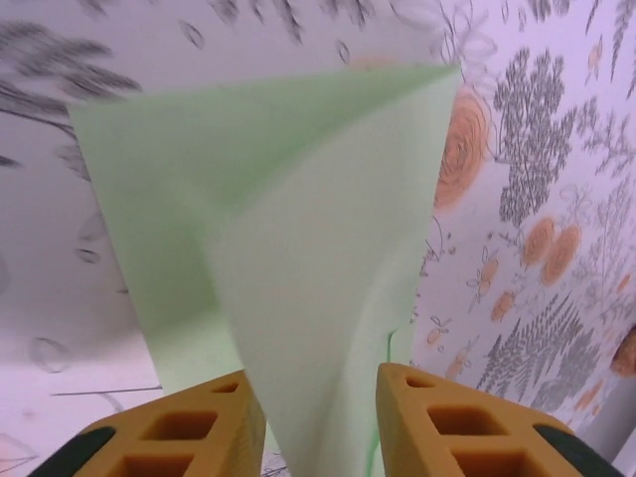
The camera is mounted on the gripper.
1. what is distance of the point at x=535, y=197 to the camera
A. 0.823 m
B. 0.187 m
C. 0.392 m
B. 0.187 m
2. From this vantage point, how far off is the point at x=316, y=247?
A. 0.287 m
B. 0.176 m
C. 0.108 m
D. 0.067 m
C. 0.108 m
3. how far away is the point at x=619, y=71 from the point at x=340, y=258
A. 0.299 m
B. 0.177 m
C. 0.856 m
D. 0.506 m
B. 0.177 m
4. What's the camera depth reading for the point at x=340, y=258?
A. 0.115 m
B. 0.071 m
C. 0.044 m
A. 0.115 m
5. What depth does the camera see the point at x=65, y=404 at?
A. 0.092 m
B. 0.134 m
A. 0.092 m
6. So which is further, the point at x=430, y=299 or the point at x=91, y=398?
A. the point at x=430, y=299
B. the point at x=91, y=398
A. the point at x=430, y=299
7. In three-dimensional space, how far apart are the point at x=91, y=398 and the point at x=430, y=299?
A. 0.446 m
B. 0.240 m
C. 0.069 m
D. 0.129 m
D. 0.129 m
